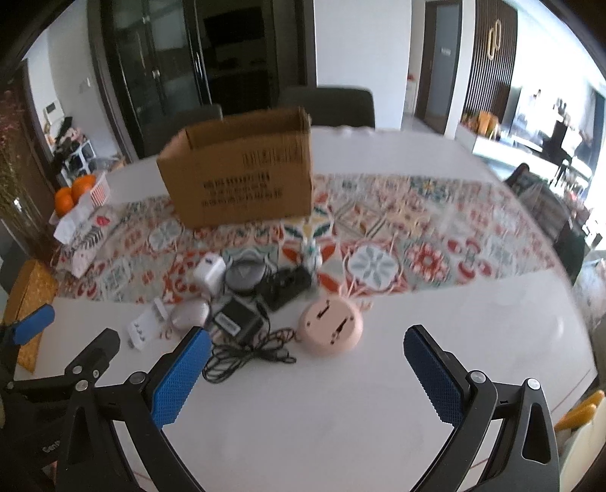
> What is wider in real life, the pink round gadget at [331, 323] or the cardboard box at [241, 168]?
the cardboard box
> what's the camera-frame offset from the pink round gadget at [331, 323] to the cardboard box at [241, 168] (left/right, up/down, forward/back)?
left by 121 millimeters, up by 201 millimeters and forward by 61 millimeters
